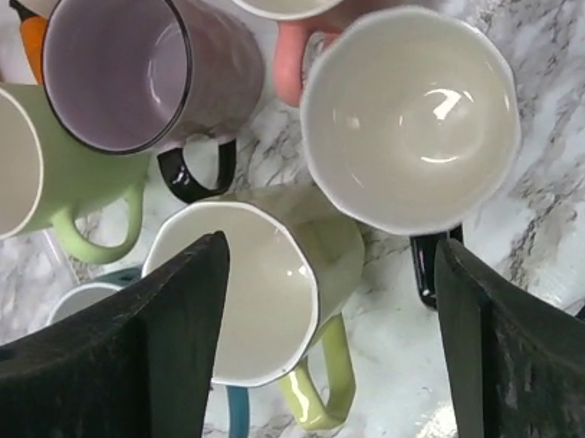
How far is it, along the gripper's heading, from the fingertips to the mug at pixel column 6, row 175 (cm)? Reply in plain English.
Ignoring sideways offset, the mug at pixel column 6, row 175 is ahead of the fingertips along the tool axis by 12.5 cm.
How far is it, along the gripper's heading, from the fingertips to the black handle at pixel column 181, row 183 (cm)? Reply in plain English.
Ignoring sideways offset, the black handle at pixel column 181, row 183 is ahead of the fingertips along the tool axis by 9.9 cm.
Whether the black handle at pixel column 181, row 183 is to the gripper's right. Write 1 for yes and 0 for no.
0
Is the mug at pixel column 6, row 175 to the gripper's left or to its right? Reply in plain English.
To center on the mug at pixel column 6, row 175, the arm must translate left.
